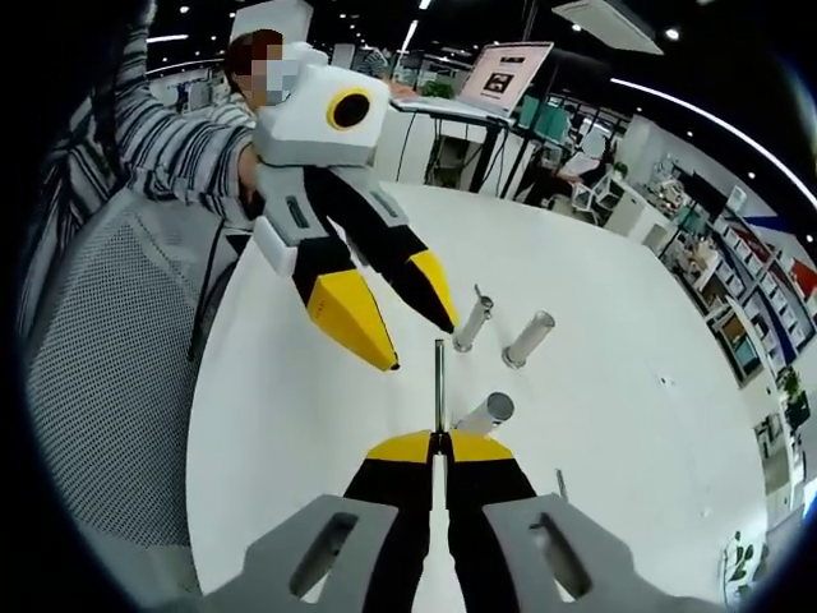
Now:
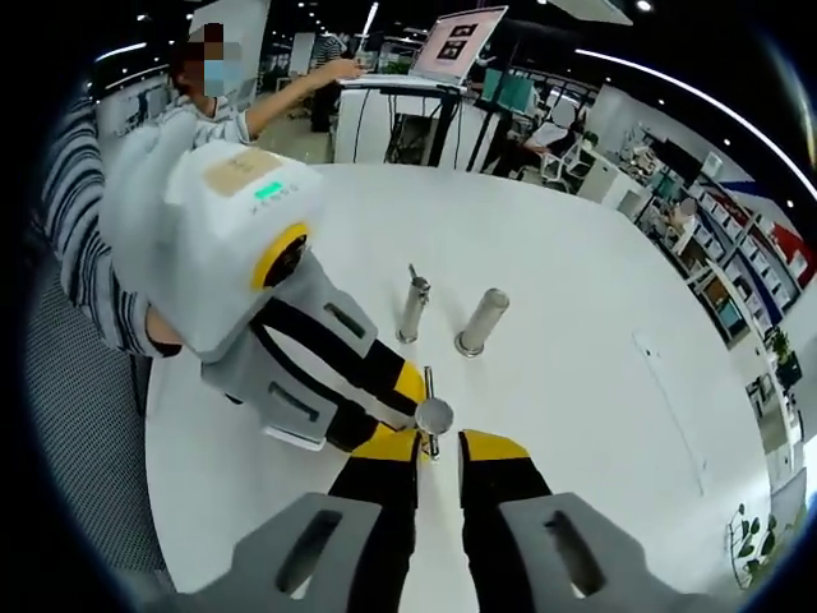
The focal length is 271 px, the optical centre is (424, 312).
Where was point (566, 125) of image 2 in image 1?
[597, 156]
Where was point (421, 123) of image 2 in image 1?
[458, 144]
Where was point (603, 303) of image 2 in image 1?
[627, 332]
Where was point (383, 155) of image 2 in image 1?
[423, 175]
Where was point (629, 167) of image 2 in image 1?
[658, 200]
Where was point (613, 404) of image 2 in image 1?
[631, 421]
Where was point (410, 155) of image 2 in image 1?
[445, 175]
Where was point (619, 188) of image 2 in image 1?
[646, 221]
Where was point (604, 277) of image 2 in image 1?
[629, 309]
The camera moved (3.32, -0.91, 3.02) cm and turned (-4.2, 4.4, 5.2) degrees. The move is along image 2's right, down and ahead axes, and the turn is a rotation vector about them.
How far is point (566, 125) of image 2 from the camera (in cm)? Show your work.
Same point in image 1: (597, 156)
Lens distortion: too large to triangulate
Estimated depth ≈ 171.7 cm
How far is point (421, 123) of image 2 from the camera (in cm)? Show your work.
Same point in image 1: (458, 144)
Lens distortion: too large to triangulate
Estimated depth ≈ 188.1 cm
